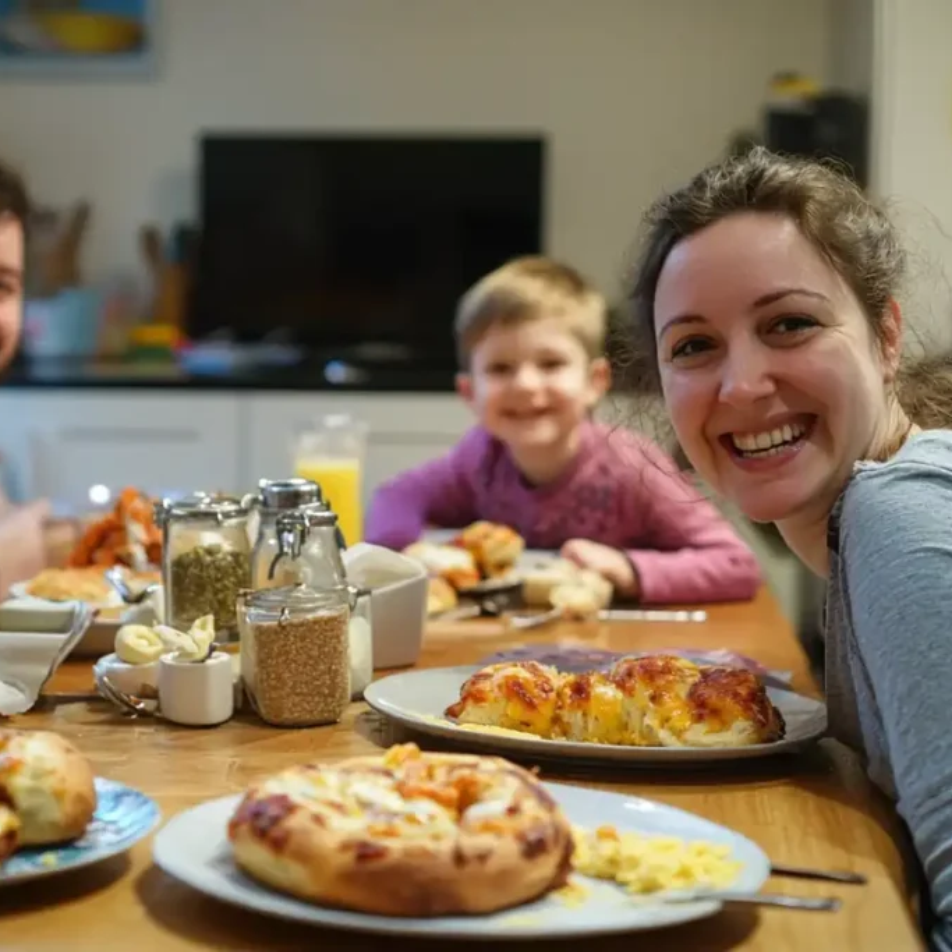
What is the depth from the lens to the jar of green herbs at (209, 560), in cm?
163.1
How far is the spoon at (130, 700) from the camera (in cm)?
143.5
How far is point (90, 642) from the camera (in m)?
1.694
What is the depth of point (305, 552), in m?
1.514
